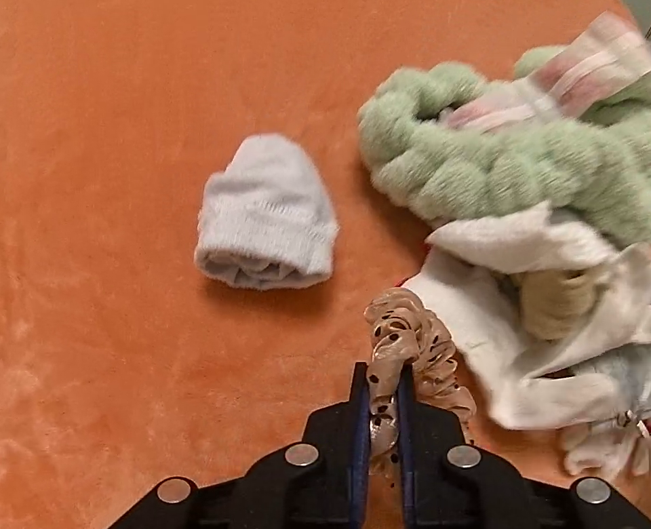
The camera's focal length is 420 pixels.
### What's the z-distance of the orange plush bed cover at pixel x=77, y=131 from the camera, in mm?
about 223 mm

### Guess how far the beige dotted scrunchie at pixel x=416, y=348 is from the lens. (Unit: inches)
about 4.8 in

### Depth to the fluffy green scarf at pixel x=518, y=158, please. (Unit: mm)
about 145 mm

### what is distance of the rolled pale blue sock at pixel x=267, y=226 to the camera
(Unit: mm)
about 163 mm

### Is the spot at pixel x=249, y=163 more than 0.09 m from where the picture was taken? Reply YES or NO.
YES

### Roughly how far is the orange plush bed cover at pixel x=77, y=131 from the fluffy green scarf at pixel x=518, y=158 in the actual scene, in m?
about 0.251 m

